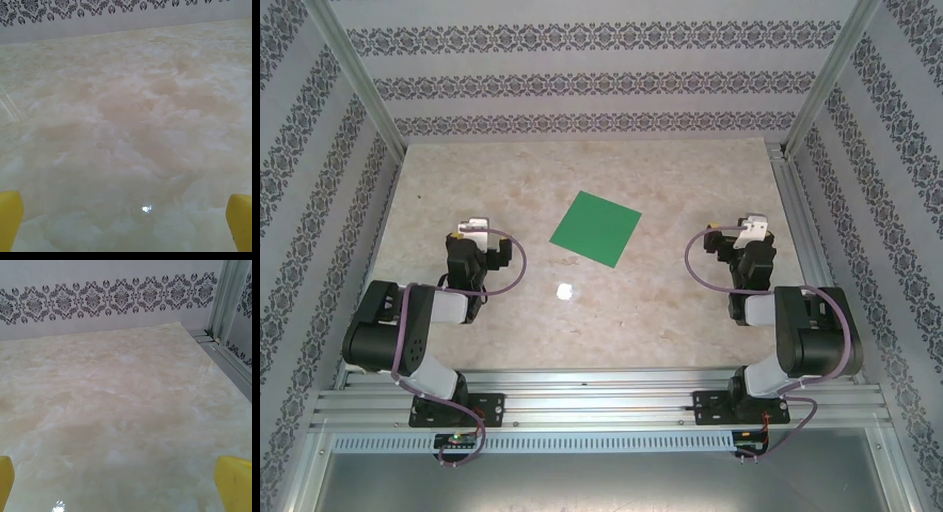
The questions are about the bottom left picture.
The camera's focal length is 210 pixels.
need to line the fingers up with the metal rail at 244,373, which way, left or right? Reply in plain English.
Looks like right.
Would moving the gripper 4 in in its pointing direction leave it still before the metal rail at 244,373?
Yes
